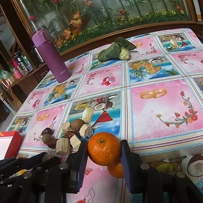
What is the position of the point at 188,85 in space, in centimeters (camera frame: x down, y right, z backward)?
(-3.6, 17.4, -19.9)

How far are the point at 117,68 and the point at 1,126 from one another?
3.827 meters

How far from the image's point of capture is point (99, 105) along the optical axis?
9.99 inches

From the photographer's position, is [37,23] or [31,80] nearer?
[37,23]

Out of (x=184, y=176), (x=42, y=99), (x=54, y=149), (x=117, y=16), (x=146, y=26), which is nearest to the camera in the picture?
(x=184, y=176)

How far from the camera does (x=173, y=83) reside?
219 millimetres

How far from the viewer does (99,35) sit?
116.3 centimetres

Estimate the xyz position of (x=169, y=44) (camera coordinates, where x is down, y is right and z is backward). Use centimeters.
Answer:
(-22.1, 25.0, -36.9)

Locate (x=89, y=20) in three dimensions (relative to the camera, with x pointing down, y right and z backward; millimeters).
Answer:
(-874, -130, -1083)

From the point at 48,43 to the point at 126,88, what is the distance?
32.1cm

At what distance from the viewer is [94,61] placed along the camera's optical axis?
482mm

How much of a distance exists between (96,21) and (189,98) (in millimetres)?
1276

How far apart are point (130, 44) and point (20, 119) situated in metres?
0.471

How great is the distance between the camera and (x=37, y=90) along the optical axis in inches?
19.71

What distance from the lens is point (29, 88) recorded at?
4.958ft

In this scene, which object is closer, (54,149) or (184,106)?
(184,106)

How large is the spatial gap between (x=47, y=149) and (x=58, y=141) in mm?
57

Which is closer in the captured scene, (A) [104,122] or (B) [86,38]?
(A) [104,122]

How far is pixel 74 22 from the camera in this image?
1.065m

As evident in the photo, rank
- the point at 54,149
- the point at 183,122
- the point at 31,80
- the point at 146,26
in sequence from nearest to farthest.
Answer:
1. the point at 183,122
2. the point at 54,149
3. the point at 146,26
4. the point at 31,80

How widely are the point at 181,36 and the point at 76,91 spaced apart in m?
0.459

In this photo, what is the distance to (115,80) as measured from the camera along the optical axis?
12.21 inches

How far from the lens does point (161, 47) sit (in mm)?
376
